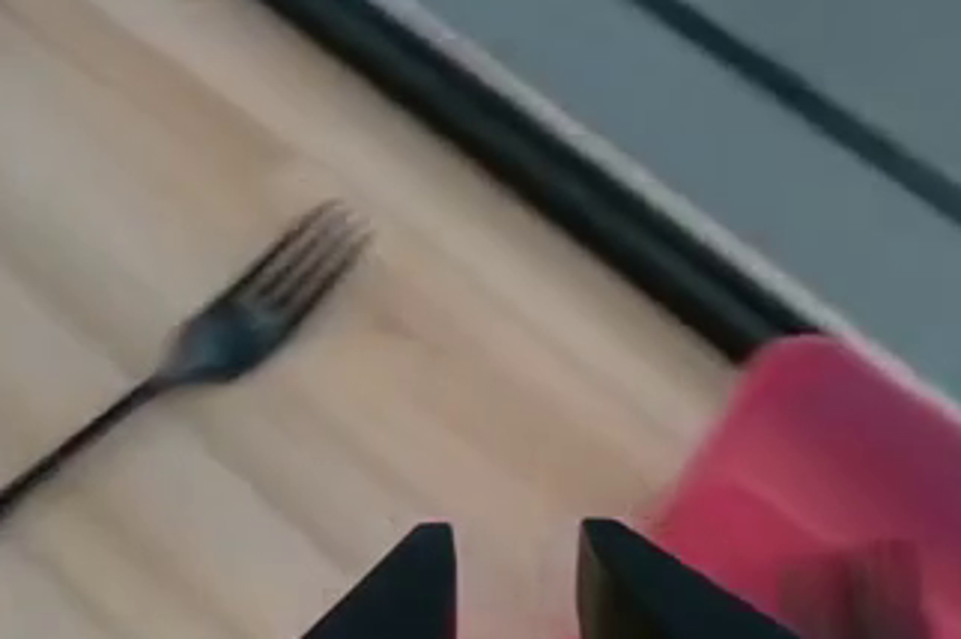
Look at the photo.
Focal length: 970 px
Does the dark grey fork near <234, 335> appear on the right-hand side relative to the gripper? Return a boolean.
False
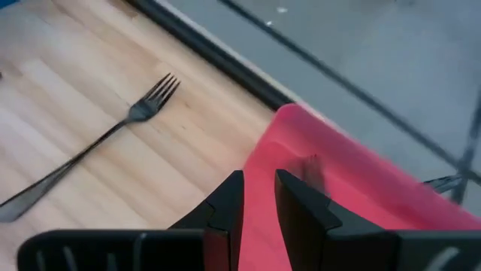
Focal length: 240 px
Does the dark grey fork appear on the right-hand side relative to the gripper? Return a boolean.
False
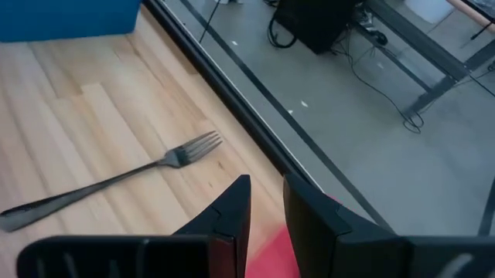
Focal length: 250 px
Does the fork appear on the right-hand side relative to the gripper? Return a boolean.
False
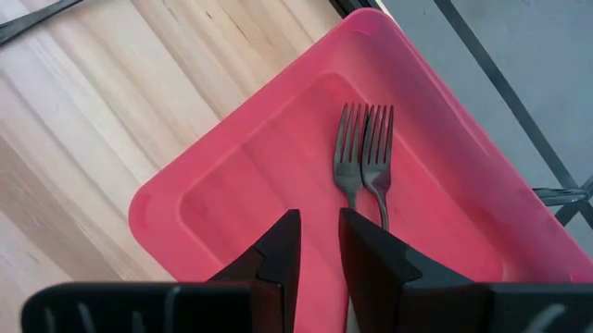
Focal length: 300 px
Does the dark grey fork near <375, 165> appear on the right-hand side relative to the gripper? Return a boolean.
True
